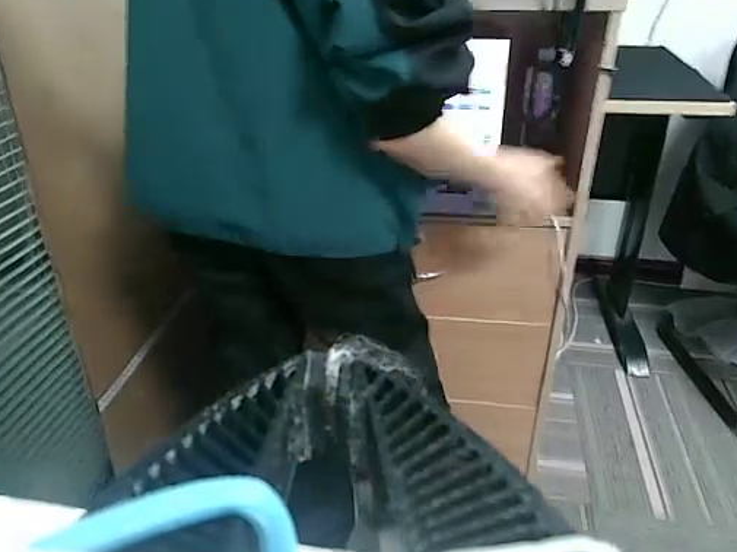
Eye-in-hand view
<question>distance the spot at (x=467, y=323) and the spot at (x=170, y=465)
a) 519 millimeters
b) 1065 millimeters
c) 743 millimeters
d) 362 millimeters</question>
<answer>b</answer>
<question>distance the spot at (x=454, y=362) and the spot at (x=619, y=396)
a) 1131 millimeters
b) 616 millimeters</question>
<answer>b</answer>
<question>distance the spot at (x=660, y=434) and the spot at (x=651, y=368)
a) 454 millimeters
b) 235 millimeters</question>
<answer>b</answer>
<question>Please report the distance between the lens and the spot at (x=454, y=362).
a) 2215 millimeters
b) 1193 millimeters</question>
<answer>b</answer>
<question>When you look at this picture and think about how far things are from the camera, which would you say is nearer, the spot at (x=170, y=465) or the spot at (x=651, y=368)?
a) the spot at (x=651, y=368)
b) the spot at (x=170, y=465)</question>
<answer>b</answer>
